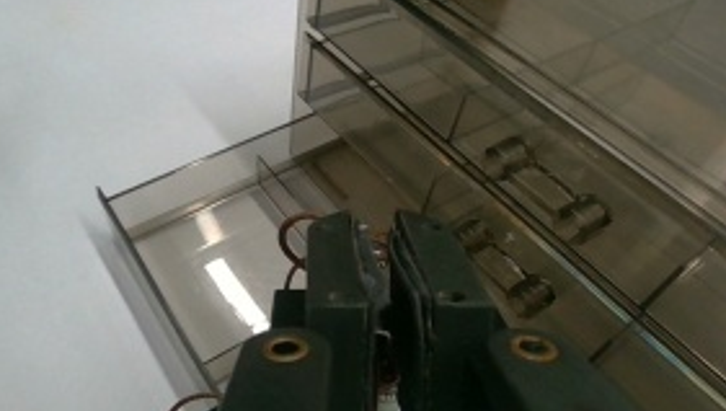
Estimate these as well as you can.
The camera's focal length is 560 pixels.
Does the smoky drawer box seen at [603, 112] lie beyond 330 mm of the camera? No.
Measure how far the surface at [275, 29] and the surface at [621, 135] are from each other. 249 mm.
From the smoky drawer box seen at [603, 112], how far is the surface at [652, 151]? 15 mm.
